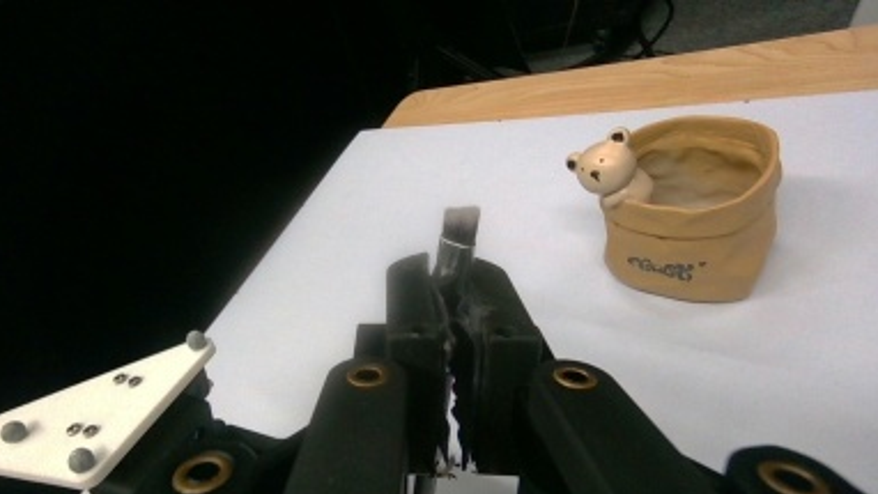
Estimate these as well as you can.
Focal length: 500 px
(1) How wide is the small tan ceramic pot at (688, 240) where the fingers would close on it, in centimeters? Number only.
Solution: 6.4
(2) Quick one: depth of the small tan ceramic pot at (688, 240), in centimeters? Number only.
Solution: 23.5
